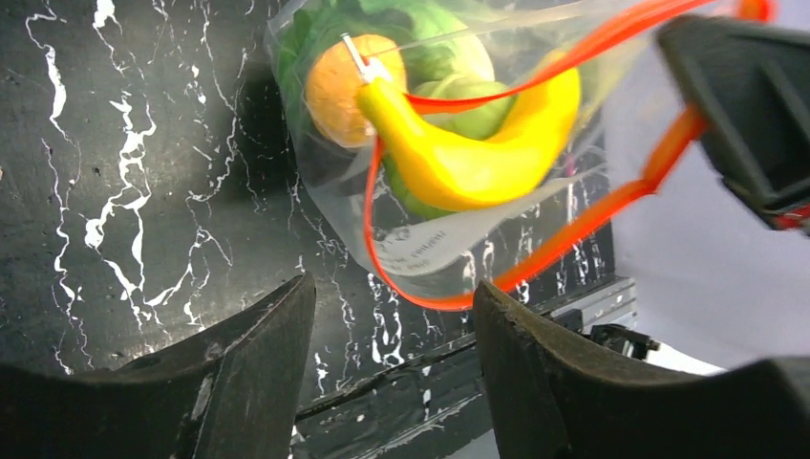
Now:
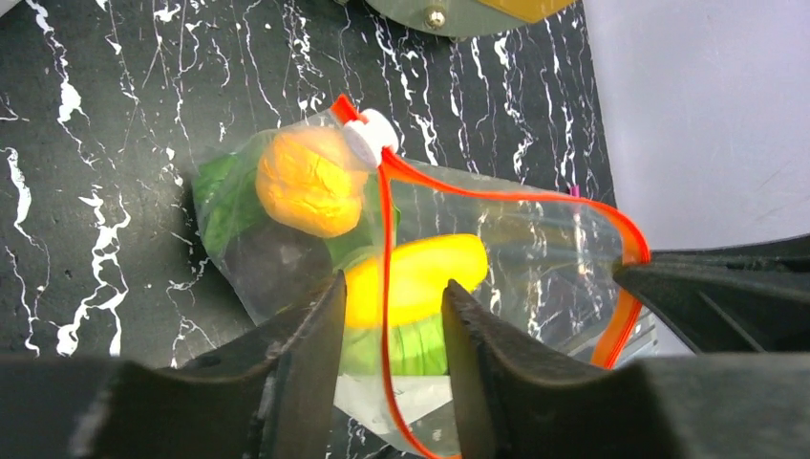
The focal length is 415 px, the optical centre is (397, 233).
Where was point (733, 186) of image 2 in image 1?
hidden
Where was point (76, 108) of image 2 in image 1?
[110, 16]
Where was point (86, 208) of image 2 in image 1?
[116, 113]
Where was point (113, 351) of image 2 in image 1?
[135, 250]
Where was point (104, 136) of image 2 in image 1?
[135, 47]
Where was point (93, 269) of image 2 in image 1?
[119, 170]
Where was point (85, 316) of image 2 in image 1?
[111, 213]
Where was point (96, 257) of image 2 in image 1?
[123, 160]
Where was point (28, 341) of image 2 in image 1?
[59, 229]
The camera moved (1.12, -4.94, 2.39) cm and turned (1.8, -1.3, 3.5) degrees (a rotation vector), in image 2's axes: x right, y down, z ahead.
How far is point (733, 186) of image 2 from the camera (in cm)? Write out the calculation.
Match in image 1: hidden, so can't triangulate
Depth by eye ≈ 59.6 cm
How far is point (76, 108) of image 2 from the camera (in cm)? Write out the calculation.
Match in image 1: (110, 16)
Lens distortion: small
Corrected for the turn = (110, 16) rotated by (-1.8, 1.3, -3.5) degrees = (116, 52)
Parallax in y = 52 - 108 = -56 px
Pixels from centre = 52 - 233 = -181 px
Depth = (focal length · move down - pixels from centre · move ahead) / parallax = (415 · (-4.94) - (-181) · 2.39) / (-56) = (-2050.1 - (-432.59)) / (-56) = -1617.51 / (-56) = 28.9 cm
